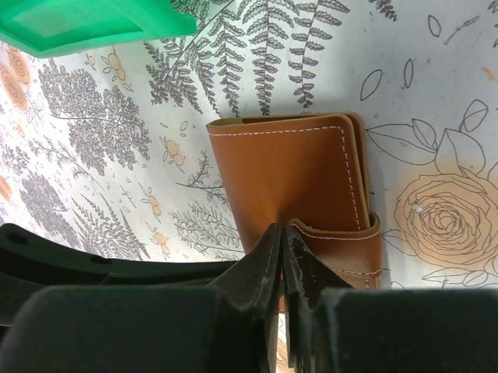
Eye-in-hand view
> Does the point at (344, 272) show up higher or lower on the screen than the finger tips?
Lower.
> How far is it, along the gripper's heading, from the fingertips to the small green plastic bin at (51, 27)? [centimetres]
Roughly 6.6 cm.
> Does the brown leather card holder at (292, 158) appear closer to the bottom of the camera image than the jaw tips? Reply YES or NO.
NO.
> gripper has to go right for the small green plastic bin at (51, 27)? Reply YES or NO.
NO.
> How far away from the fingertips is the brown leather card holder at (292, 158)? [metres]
Roughly 0.036 m.
